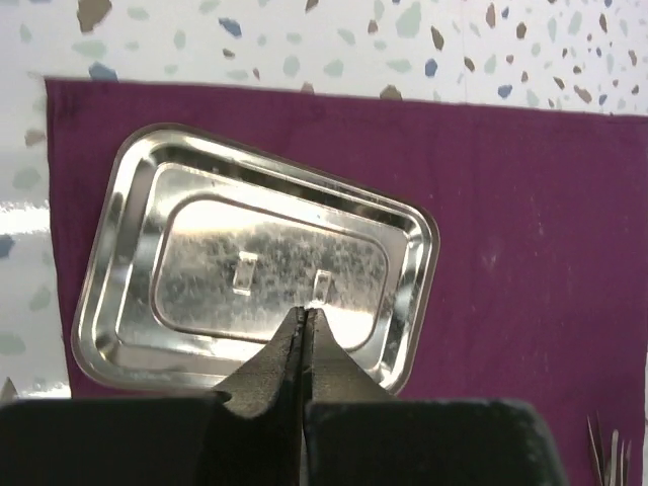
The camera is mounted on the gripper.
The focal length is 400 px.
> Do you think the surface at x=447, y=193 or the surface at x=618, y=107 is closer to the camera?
the surface at x=447, y=193
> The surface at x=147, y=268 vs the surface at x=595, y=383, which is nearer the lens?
the surface at x=147, y=268
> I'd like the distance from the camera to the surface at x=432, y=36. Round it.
33 centimeters
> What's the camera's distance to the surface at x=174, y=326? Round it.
26 centimeters
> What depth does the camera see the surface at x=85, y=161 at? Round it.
23 centimeters
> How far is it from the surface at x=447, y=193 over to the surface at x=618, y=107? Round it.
26 centimeters
